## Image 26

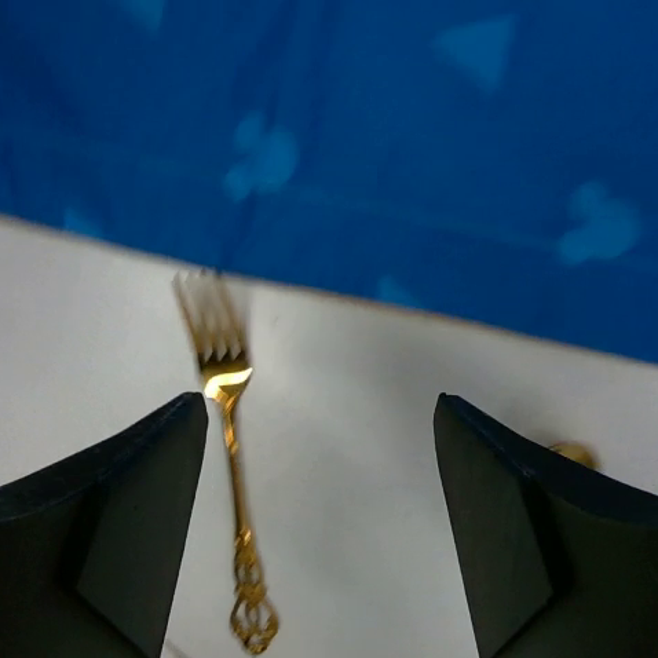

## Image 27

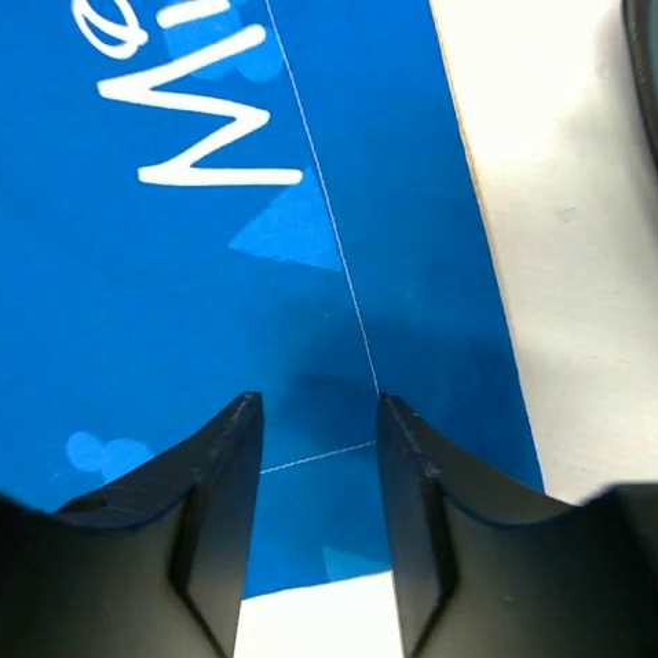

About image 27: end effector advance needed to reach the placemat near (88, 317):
4 cm
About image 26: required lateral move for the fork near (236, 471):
left
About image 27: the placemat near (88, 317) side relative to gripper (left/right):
left
